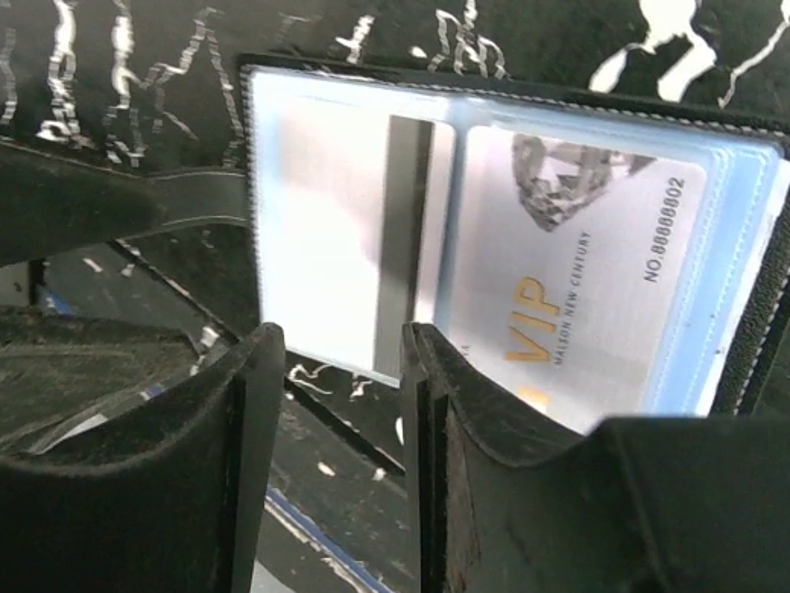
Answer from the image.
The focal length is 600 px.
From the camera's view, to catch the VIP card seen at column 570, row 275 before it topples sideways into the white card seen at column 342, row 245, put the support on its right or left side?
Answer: Left
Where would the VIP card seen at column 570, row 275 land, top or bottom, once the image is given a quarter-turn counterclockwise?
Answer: Top
